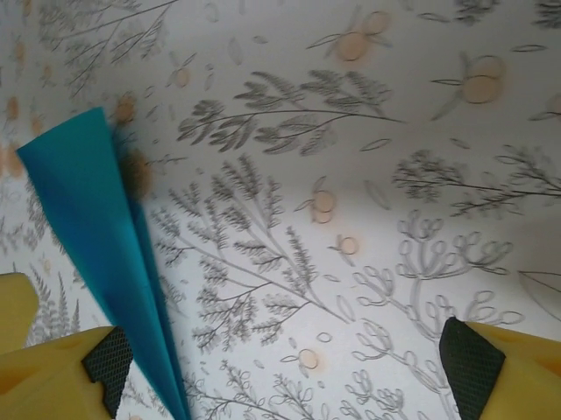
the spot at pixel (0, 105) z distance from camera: 27.5 cm
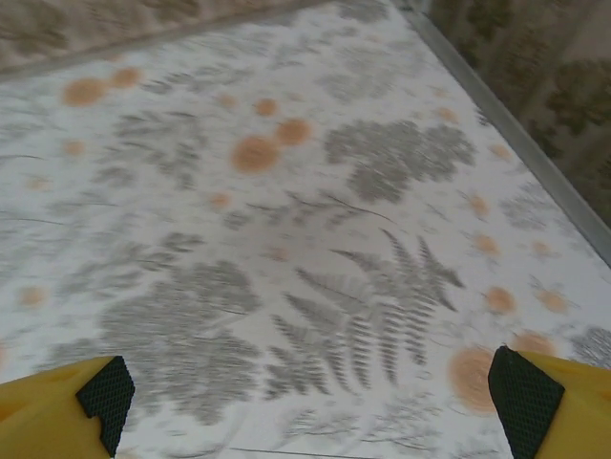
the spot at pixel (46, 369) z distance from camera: 23.8 cm
